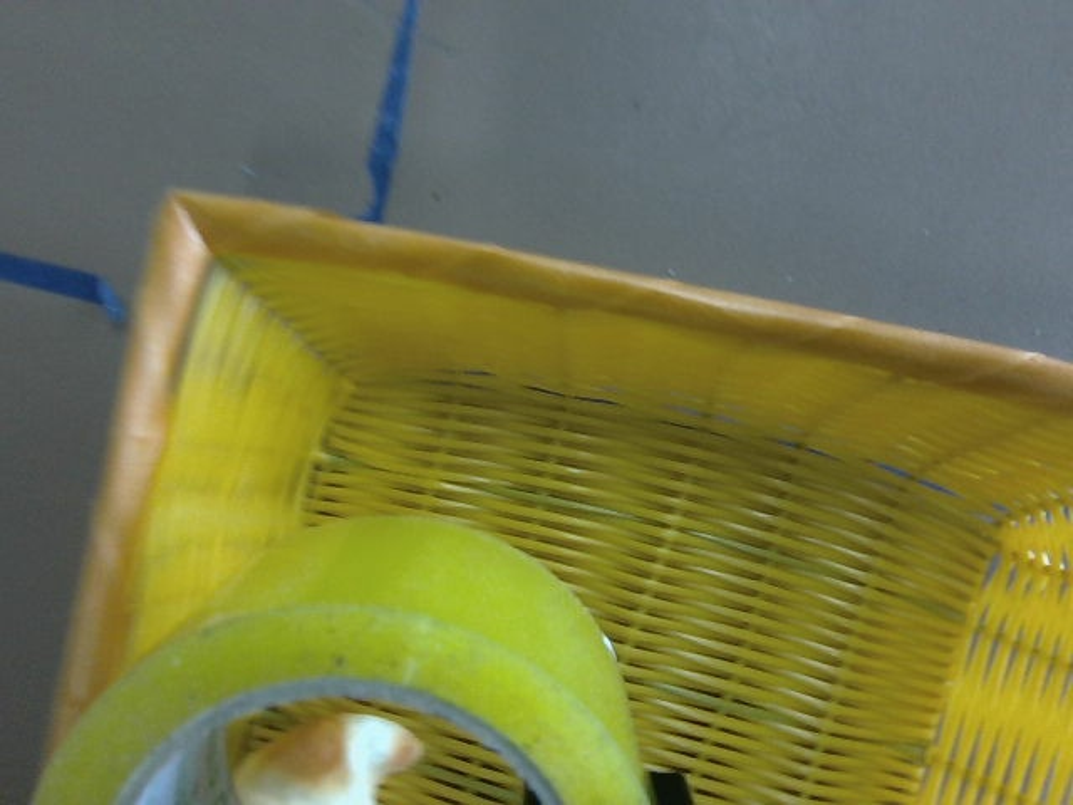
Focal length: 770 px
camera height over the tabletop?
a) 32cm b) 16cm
a
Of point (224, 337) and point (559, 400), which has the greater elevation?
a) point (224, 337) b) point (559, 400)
a
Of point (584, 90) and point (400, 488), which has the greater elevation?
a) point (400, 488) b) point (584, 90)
a
